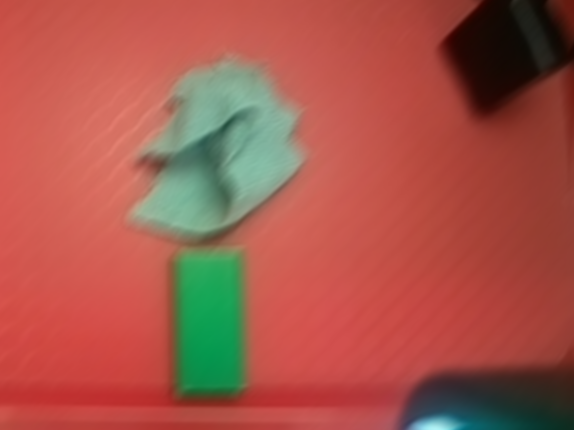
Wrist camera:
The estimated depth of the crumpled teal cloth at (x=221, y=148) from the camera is 27.8 centimeters.
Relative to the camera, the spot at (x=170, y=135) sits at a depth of 28.0 centimeters.
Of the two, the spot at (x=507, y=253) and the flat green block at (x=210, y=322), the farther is the spot at (x=507, y=253).
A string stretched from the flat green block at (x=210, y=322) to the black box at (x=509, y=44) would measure 17.2 centimeters.
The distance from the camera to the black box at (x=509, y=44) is 29.1 centimeters.
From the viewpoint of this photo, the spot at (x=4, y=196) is 27.8 centimeters away.
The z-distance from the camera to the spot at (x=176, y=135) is 27.7 centimeters.
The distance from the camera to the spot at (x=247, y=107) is 28.5 centimeters.
